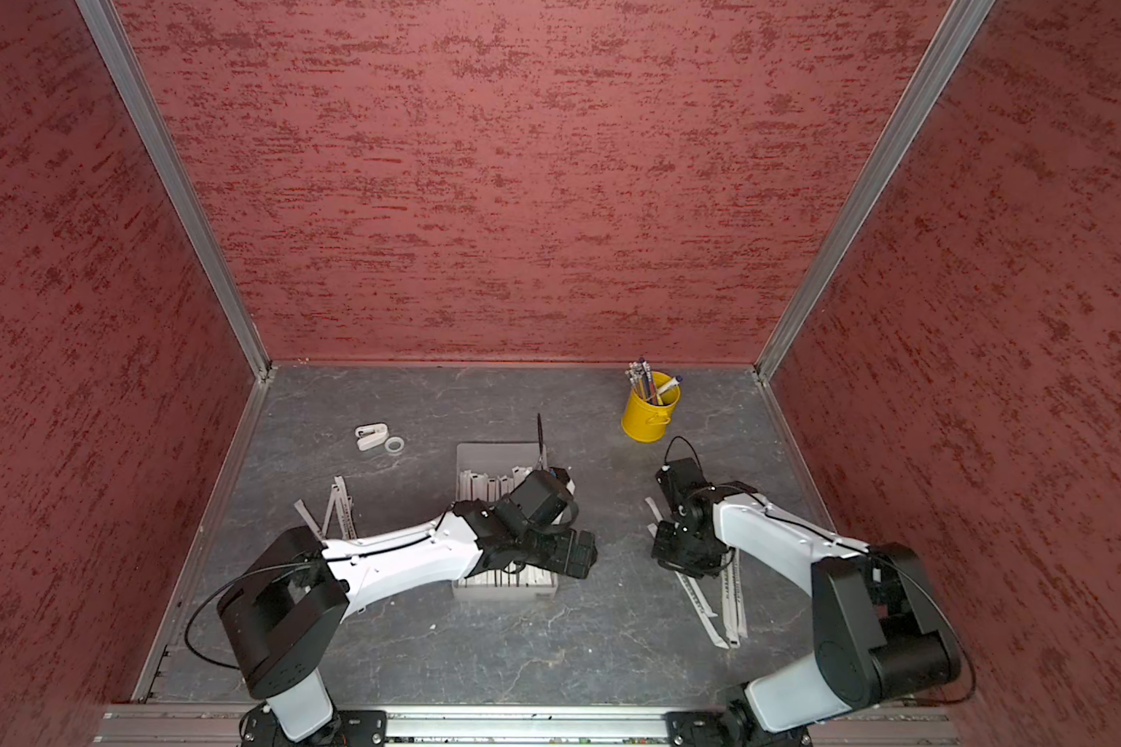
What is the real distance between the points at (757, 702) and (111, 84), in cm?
122.7
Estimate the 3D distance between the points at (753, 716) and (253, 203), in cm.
111.4
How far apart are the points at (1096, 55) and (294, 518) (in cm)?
126.2
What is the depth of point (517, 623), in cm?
86.6
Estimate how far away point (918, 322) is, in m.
0.837
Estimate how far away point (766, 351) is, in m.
1.229
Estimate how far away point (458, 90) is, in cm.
80.6
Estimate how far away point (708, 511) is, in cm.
66.4
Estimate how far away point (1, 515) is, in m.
0.605
